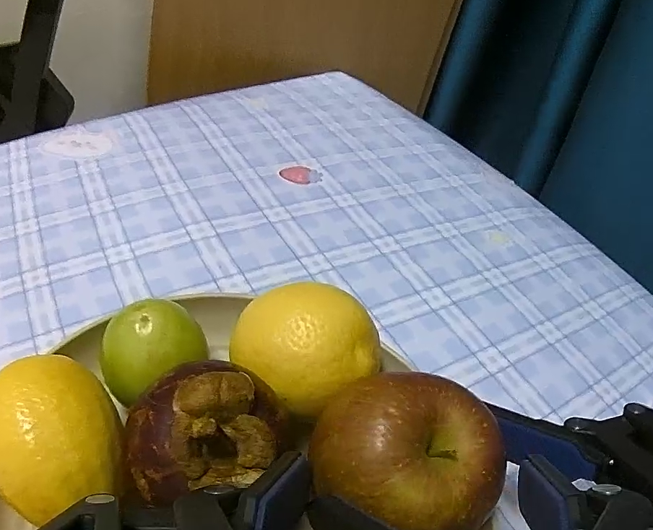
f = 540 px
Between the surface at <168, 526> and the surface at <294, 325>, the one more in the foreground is the surface at <168, 526>.
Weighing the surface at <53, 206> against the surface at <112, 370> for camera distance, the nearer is the surface at <112, 370>.
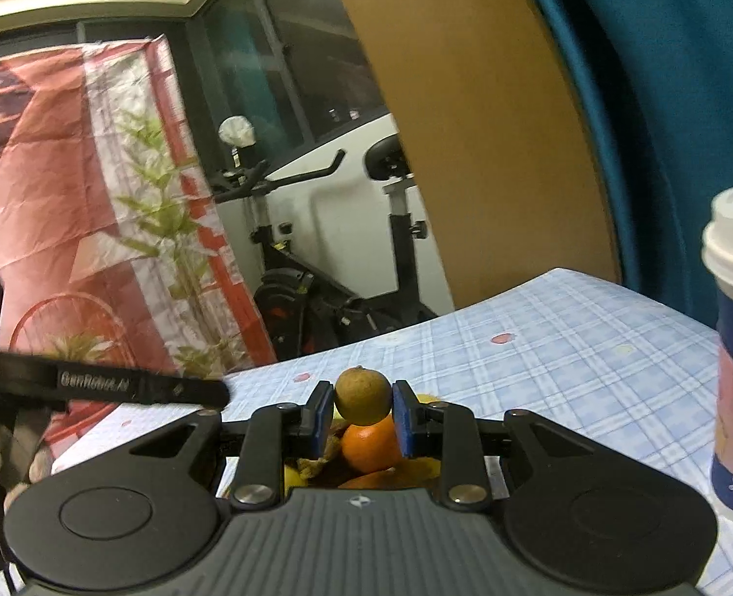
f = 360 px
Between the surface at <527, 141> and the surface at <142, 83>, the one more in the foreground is the surface at <527, 141>.
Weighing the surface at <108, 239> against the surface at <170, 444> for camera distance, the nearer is the surface at <170, 444>.
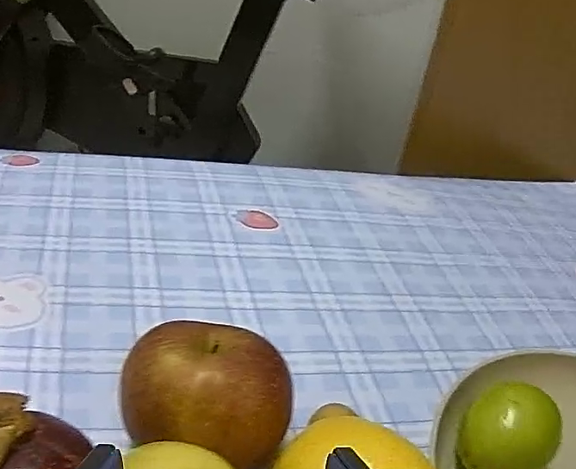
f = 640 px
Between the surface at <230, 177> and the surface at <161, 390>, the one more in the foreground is the surface at <161, 390>.
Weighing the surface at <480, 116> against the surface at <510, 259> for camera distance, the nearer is the surface at <510, 259>.
